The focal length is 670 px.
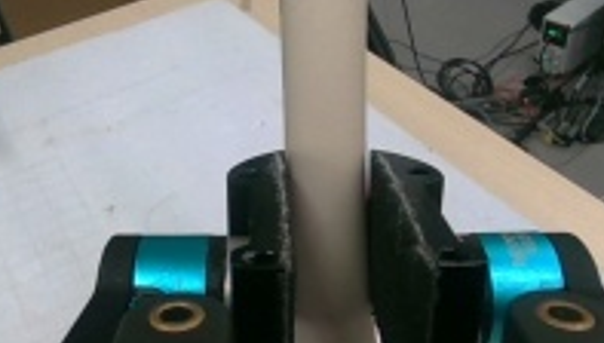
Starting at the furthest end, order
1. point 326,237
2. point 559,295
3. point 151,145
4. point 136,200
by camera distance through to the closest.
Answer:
point 151,145 → point 136,200 → point 326,237 → point 559,295

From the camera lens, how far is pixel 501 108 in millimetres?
1699

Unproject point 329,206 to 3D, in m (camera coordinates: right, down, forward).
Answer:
(0.004, 0.006, 0.108)

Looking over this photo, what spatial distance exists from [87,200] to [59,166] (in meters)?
0.060

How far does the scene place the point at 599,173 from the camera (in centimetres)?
151.3

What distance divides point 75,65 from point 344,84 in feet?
2.208

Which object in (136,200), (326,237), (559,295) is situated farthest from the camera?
(136,200)

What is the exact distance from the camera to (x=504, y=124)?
1656mm

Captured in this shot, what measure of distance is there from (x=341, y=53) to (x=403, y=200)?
0.024 m

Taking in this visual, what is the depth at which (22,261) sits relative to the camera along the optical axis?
0.484 m

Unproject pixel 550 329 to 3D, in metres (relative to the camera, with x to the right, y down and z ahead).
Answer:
(0.024, 0.016, 0.067)

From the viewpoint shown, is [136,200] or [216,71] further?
[216,71]

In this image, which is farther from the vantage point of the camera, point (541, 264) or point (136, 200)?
point (136, 200)

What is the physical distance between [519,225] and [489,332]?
1.322ft

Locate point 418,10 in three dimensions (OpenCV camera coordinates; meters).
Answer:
(0.366, -0.510, 2.156)

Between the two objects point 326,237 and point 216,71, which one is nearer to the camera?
point 326,237

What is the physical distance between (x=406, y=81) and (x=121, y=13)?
40.6cm

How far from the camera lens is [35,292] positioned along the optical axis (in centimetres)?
45.7

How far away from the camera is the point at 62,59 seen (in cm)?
72.6

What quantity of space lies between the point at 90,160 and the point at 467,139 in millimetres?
329

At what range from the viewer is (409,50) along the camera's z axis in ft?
6.477

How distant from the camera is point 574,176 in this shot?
150.7 cm

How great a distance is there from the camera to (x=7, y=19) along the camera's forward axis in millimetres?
2045
